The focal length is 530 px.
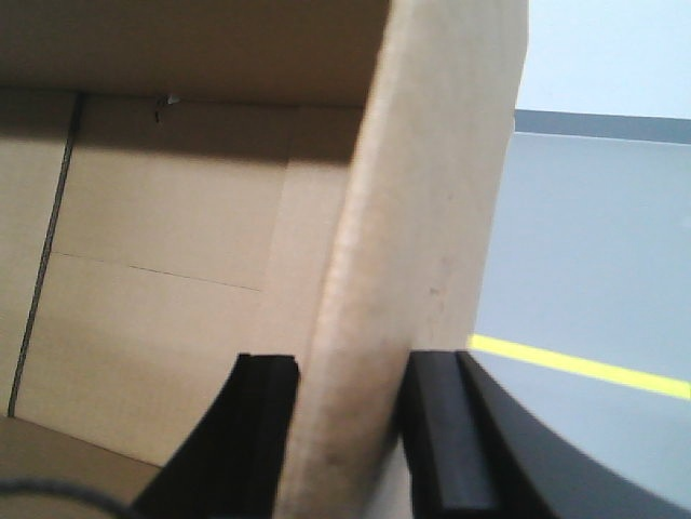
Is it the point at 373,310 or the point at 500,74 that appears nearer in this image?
the point at 373,310

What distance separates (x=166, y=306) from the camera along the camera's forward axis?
0.380 m

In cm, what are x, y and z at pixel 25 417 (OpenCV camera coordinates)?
(-24.3, 13.5, 40.9)

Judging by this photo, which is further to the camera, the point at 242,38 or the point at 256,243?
the point at 256,243

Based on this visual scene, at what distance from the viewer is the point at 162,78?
1.168 feet

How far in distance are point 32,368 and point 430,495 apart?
423 millimetres

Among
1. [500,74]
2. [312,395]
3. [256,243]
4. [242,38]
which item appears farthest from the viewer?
[256,243]

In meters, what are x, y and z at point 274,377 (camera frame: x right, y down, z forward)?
(-0.013, 0.026, 0.101)

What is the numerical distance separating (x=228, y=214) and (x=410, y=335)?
0.283 m

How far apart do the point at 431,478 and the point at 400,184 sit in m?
0.049

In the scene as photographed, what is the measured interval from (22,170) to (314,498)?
0.448 meters

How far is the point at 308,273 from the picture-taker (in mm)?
342

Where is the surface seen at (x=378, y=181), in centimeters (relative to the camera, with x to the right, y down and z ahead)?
(0.6, -1.0, 9.2)

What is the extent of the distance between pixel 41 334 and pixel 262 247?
19.7cm

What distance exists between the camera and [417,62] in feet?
0.334

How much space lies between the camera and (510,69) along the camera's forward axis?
197mm

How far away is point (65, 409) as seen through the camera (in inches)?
15.63

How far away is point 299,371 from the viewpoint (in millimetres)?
100

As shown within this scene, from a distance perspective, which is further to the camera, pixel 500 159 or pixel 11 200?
pixel 11 200

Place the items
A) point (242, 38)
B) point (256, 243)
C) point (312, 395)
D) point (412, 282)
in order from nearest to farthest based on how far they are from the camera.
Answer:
1. point (312, 395)
2. point (412, 282)
3. point (242, 38)
4. point (256, 243)

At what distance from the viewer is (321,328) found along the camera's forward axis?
0.085 m

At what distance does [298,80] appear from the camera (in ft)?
1.020
